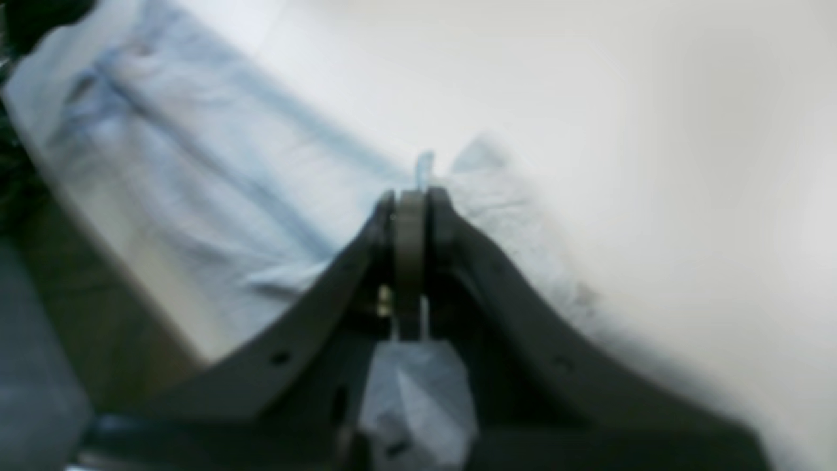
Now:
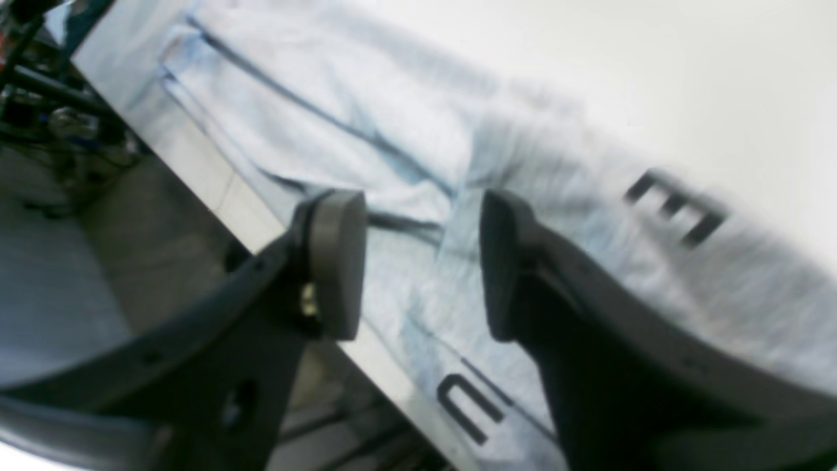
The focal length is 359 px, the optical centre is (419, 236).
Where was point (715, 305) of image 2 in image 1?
hidden
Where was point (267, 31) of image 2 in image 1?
[177, 85]
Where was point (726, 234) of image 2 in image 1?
hidden
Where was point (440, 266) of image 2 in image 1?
hidden
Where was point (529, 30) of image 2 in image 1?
[419, 119]
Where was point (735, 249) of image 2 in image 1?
hidden
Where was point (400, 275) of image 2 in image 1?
hidden
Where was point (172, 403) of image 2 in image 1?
on the gripper
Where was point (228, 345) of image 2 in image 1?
on the gripper
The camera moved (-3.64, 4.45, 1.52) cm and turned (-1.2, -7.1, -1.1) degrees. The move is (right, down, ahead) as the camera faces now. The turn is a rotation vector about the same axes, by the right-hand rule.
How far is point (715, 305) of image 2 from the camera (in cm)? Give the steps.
Same point in image 1: hidden, so can't triangulate
Depth by eye ≈ 15.1 cm
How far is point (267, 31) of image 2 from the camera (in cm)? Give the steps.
Same point in image 1: (177, 85)
Lens distortion: small
Corrected for the turn = (177, 85) rotated by (1.2, 7.1, 1.1) degrees = (238, 83)
Disparity in y = 83 - 31 = 52 px
Pixels from centre = 83 - 236 = -153 px
Depth = (focal length · move down - pixels from centre · move ahead) / disparity = (359 · 4.45 - (-153) · 1.52) / 52 = (1597.55 - (-232.56)) / 52 = 1830.11 / 52 = 35.2 cm
